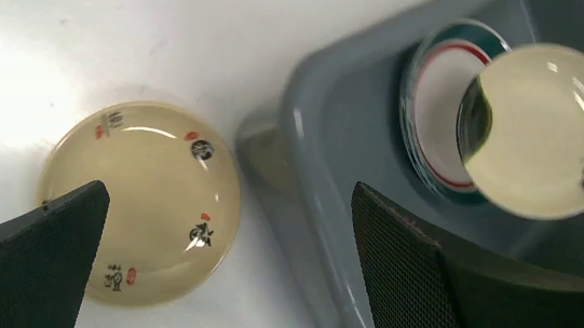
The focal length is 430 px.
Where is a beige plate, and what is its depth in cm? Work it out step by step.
Pixel: (165, 169)
Edge pixels: (98, 113), (193, 287)
Size in the image = √((193 − 98)² + (287 − 113)²) = 198 px
True size ≈ 15.0 cm
Distance = focal length × true size / size in the image = 430 × 15.0 / 198 = 32.6 cm
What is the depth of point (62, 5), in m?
0.302
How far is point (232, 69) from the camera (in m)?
0.359
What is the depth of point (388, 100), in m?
0.431
